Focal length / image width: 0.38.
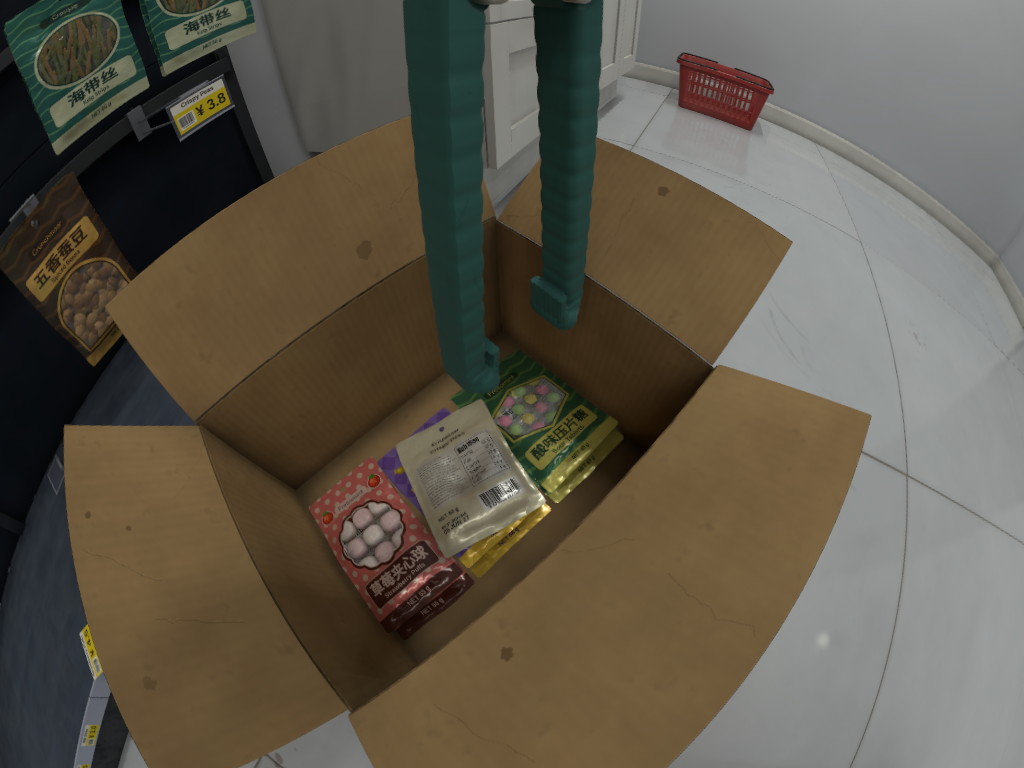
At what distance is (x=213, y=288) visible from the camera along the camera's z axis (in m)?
0.264

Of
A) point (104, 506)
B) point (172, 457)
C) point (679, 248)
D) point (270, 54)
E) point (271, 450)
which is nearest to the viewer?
point (104, 506)

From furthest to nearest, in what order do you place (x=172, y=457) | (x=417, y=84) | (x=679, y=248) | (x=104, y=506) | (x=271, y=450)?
(x=271, y=450) > (x=679, y=248) > (x=172, y=457) > (x=104, y=506) > (x=417, y=84)

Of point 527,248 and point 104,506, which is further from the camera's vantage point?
point 527,248

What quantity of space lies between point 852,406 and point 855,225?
852 mm

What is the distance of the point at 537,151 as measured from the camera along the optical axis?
2.914 feet

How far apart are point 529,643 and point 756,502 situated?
0.532 feet

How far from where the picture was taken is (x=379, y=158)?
1.035ft

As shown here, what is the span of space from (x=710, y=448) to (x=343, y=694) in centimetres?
31.2

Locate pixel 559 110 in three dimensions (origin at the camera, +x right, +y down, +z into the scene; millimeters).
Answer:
(27, -156, 183)

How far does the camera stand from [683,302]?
328 millimetres

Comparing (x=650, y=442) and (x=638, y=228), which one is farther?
(x=650, y=442)

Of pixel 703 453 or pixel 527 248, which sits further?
pixel 527 248

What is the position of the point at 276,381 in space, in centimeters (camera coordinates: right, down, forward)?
(-24.0, -0.3, 34.6)

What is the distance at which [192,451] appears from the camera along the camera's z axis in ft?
0.866

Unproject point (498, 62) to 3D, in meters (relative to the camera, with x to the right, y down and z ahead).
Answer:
(-0.021, -0.503, 0.462)

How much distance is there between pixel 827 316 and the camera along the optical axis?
2.095 ft

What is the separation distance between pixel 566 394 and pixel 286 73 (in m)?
0.910

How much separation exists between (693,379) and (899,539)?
562 millimetres

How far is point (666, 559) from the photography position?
0.659ft

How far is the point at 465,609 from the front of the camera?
398 millimetres

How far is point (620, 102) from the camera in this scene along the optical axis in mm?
1266

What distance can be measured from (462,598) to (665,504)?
0.958 ft
